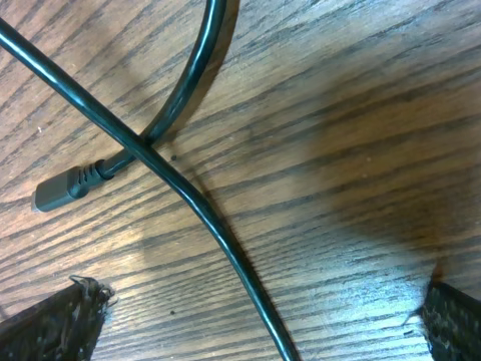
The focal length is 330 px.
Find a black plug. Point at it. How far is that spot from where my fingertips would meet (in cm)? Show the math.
Where the fingertips would meet: pixel (269, 298), depth ≈ 9.5 cm
Black plug: pixel (64, 189), depth ≈ 10.7 cm
Ahead = object depth - fingertip depth = 10.7 - 9.5 = 1.2 cm
Right of the fingertips ≈ -6.8 cm
Down from the fingertips ≈ -3.2 cm
Straight-line distance = sqrt(ahead^2 + right^2 + down^2) = sqrt(1.2^2 + (-6.8)^2 + (-3.2)^2) = 7.6 cm
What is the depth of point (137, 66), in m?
0.099
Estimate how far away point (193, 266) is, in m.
0.116
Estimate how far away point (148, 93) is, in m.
0.101
